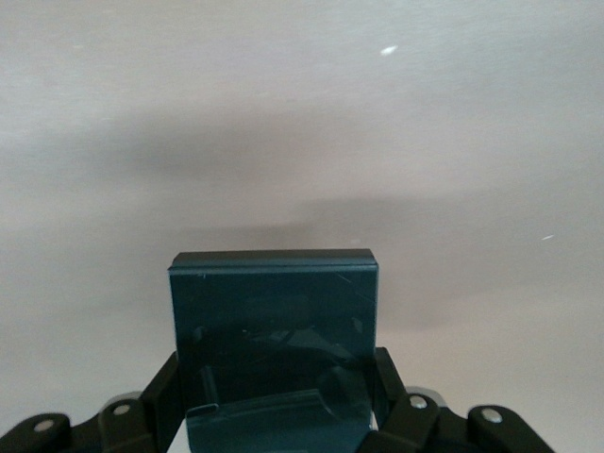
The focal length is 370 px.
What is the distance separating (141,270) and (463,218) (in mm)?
183

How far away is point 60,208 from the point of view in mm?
193

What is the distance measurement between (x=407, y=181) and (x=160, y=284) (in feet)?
0.49

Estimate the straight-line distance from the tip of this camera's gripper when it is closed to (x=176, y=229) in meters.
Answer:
0.09

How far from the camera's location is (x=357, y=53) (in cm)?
16.9

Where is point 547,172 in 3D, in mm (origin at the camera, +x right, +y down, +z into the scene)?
(128, -29, 190)

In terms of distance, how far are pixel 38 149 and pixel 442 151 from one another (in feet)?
0.67

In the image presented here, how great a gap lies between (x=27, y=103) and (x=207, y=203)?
3.80 inches

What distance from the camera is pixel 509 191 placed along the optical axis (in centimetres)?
19.3

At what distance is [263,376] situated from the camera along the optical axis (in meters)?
0.13

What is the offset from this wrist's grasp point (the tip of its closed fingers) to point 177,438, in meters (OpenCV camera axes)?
(-0.076, 0.085, 0.085)

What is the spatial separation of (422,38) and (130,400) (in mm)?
186

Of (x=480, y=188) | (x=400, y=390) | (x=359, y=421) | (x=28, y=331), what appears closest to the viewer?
(x=400, y=390)

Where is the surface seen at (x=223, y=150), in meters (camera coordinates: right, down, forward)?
(-0.041, -0.039, 0.184)

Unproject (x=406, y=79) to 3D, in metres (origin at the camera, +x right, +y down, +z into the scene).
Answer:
(0.049, -0.071, 0.173)

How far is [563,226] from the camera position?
0.20 meters

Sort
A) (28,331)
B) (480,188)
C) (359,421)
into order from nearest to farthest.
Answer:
(359,421) → (480,188) → (28,331)

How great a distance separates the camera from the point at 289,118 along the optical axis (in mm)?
179

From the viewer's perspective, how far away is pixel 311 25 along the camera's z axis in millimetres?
164

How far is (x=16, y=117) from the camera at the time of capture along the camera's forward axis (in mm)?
177

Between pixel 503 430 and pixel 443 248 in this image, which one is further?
pixel 443 248

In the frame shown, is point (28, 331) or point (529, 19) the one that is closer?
point (529, 19)

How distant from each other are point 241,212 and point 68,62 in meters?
0.11

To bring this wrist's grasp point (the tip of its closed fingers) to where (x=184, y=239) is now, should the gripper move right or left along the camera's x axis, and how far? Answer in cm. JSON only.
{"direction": "left", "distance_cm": 5.5}

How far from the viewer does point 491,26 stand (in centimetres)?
16.5

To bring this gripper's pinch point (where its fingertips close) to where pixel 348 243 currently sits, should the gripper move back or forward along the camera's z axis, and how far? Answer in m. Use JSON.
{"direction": "forward", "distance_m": 0.039}

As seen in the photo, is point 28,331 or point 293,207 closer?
point 293,207
